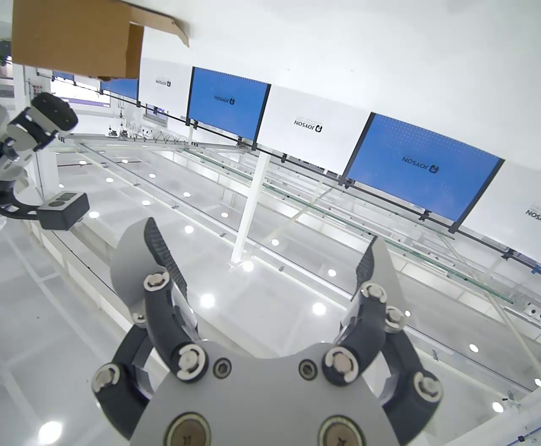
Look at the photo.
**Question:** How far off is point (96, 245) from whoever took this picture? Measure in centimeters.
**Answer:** Approximately 568.1 centimeters

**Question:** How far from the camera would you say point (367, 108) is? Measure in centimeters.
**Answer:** Approximately 34.1 centimeters

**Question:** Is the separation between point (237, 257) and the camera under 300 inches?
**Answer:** Yes

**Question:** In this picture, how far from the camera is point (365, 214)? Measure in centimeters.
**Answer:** Approximately 600.4 centimeters

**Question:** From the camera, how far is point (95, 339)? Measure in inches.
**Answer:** Approximately 164.3 inches

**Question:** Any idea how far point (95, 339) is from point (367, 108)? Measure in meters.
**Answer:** Approximately 6.045 meters

